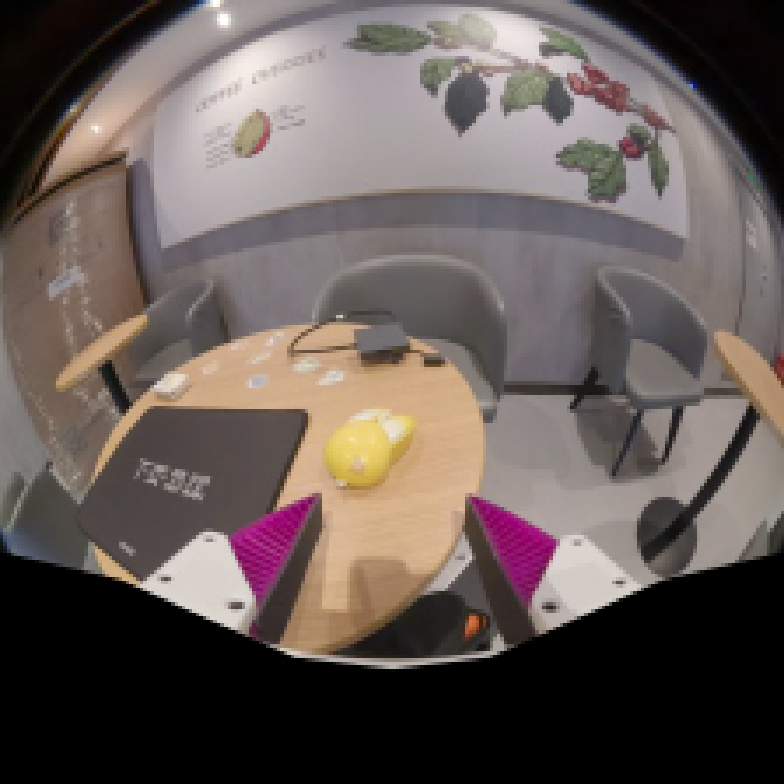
Can the hand, opened 3 cm, get around the yellow mouse?

no

Based on this photo, what's the distance between the yellow mouse located at (369, 446) and the tabletop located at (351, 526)?

Around 7.4 cm, point to point.

